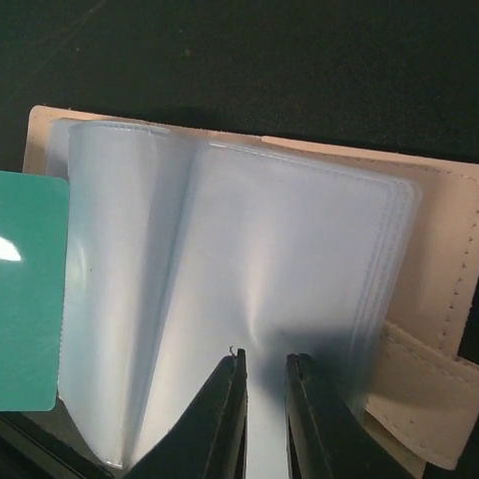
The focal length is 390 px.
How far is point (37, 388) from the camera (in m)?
0.133
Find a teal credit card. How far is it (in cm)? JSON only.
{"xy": [3, 227], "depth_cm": 12.2}
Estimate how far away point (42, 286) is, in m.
0.127
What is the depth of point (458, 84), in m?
0.088
